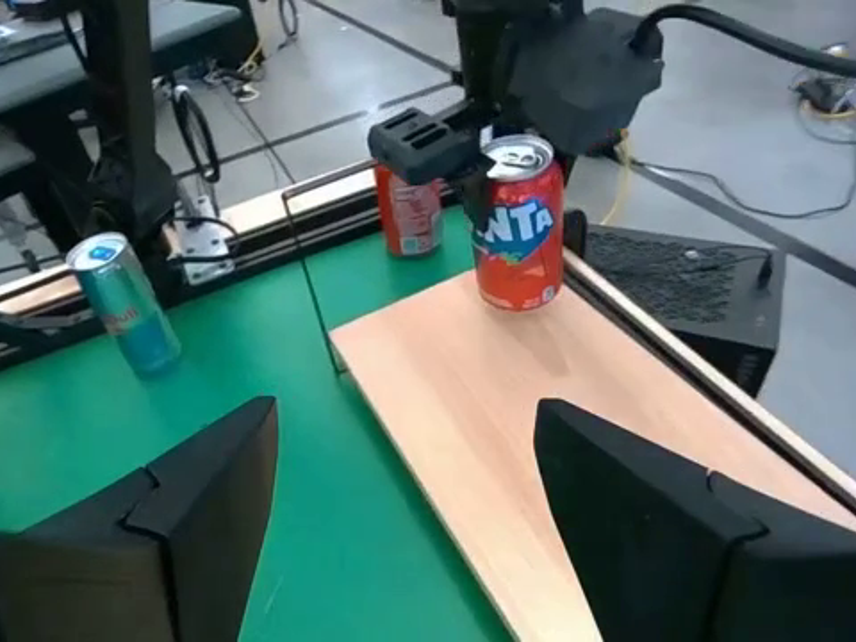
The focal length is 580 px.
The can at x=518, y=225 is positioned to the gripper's right.
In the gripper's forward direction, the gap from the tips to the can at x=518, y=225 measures 11.7 inches.
